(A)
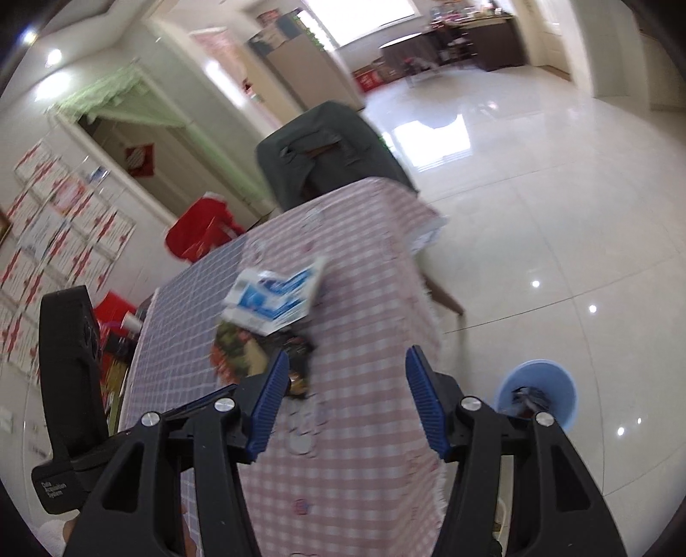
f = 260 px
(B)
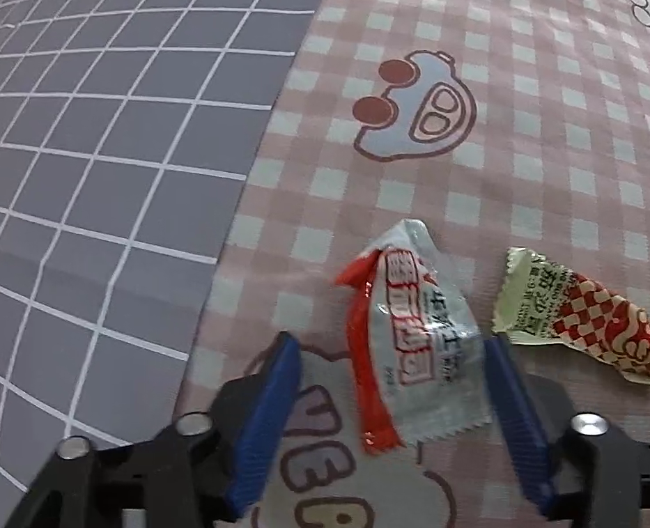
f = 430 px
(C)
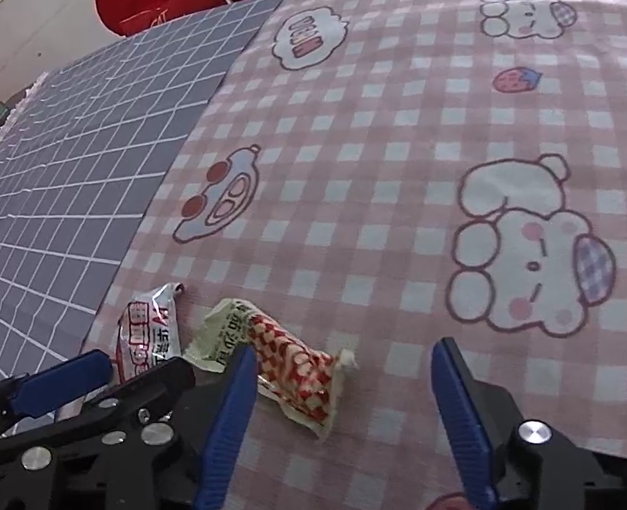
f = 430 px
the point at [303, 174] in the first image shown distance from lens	110.2 centimetres
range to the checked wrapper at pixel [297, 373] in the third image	14.4 centimetres
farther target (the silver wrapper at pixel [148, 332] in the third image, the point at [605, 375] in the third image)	The silver wrapper at pixel [148, 332] in the third image
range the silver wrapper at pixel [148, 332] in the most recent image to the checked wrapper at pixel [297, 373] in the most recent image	7.8 centimetres
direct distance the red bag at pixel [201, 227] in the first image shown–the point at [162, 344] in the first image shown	67.7 centimetres
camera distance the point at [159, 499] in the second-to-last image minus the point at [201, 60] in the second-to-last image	-12.0 centimetres
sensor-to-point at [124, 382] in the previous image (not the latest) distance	12.9 centimetres
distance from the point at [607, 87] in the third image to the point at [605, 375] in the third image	14.6 centimetres
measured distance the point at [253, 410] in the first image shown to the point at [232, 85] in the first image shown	261.2 centimetres
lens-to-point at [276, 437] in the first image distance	30.2 centimetres
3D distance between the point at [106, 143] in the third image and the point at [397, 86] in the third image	26.2 centimetres
